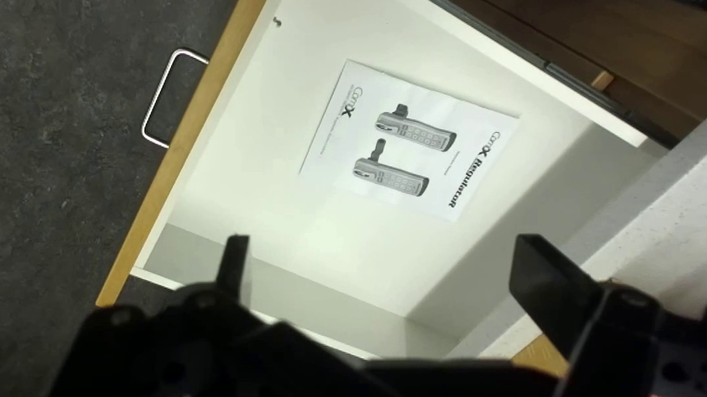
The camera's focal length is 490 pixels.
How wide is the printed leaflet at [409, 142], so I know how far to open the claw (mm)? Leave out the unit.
196
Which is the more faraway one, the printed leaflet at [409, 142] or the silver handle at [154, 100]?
silver handle
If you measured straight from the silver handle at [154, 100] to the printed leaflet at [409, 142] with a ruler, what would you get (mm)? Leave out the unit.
885
